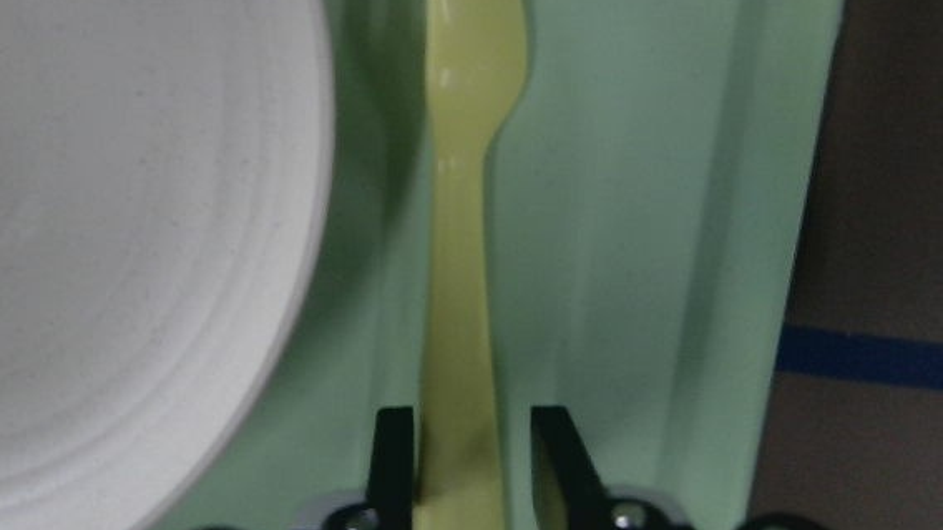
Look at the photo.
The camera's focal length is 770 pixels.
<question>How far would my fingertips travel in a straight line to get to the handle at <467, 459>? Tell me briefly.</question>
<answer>I'd put it at 0.2 cm.</answer>
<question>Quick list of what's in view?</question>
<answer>White round dish, yellow utensil, green tray, dark gripper fingers, brownish surface with a blue stripe.</answer>
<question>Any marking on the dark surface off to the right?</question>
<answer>Yes, a dark blue stripe runs across it.</answer>
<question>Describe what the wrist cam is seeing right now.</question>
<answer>The camera looks down at a pale green tray with a yellow utensil lying along it, between the two dark gripper fingers. A white round dish with ridged rings takes up the left side. To the right of the tray is a dark brownish surface with a blue stripe.</answer>
